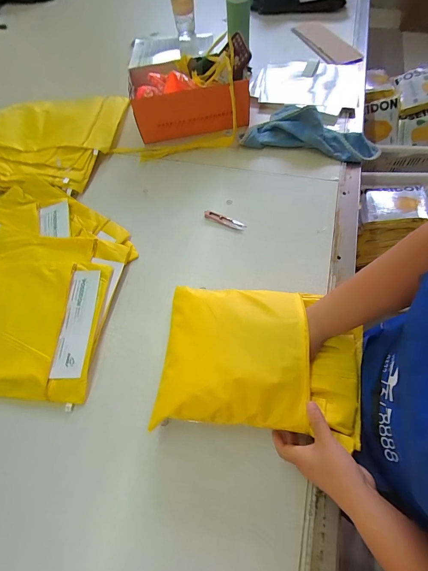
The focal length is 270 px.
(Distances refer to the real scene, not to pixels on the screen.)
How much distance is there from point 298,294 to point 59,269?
48.1cm

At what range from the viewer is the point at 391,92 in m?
1.51

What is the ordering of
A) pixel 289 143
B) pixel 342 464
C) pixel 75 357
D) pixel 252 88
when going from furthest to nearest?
pixel 252 88 > pixel 289 143 > pixel 75 357 > pixel 342 464

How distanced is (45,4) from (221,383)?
185.6cm

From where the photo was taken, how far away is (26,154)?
0.76 meters

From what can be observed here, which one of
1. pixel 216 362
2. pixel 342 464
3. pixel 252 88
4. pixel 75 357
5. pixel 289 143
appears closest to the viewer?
pixel 342 464

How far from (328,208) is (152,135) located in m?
0.51

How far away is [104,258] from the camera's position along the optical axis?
582 millimetres

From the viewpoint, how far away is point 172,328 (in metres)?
0.47

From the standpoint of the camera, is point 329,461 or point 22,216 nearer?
point 329,461

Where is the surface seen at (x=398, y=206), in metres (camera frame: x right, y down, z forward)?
(0.897, -0.381, 1.283)

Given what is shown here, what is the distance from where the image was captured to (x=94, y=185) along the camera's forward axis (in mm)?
706

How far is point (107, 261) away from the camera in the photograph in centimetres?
57.8

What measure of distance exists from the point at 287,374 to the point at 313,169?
0.55 meters

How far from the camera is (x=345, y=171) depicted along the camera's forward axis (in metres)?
0.68

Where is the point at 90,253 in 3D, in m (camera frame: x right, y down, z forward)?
(-0.261, -0.067, 0.589)

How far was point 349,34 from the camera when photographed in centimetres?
129.0

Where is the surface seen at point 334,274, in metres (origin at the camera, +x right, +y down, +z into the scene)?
(0.247, -0.021, 0.543)

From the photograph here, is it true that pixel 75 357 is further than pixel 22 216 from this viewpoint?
No

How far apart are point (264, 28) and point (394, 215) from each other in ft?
3.31

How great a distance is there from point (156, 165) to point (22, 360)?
54.8 cm

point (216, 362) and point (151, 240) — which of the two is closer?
point (216, 362)

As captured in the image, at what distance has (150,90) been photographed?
0.69 metres
